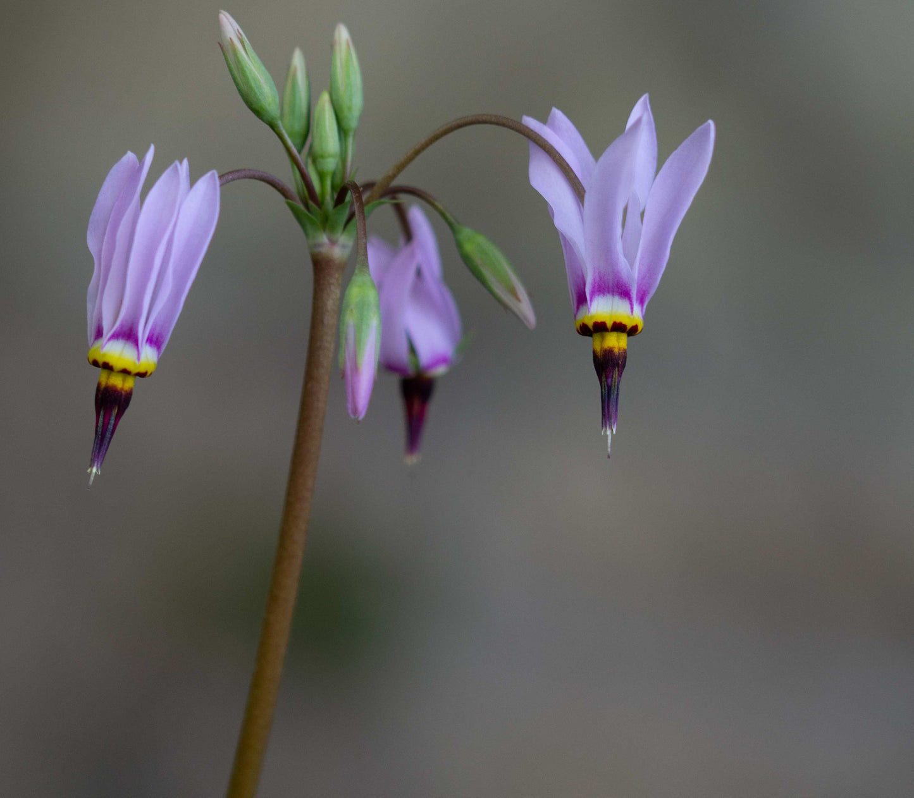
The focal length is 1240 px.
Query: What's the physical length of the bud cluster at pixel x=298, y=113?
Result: 0.7 in.
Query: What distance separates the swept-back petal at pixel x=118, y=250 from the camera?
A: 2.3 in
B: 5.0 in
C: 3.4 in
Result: C
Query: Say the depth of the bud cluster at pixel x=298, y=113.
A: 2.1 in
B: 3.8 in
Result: B
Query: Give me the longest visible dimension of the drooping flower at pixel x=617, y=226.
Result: 1.0 in.
